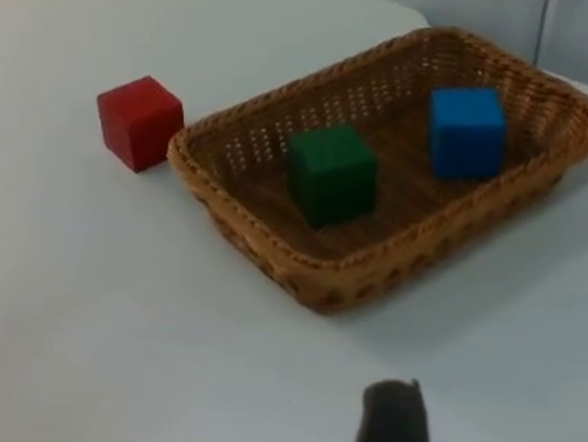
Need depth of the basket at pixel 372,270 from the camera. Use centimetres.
It's about 54.2cm away.

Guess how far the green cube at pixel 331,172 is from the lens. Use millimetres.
About 614mm.

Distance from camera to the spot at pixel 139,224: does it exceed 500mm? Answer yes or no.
yes

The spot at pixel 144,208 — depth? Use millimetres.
682mm or so.

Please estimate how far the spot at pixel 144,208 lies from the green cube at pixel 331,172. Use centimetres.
Best guess: 15.5cm.

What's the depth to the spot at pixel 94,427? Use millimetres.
About 533mm.

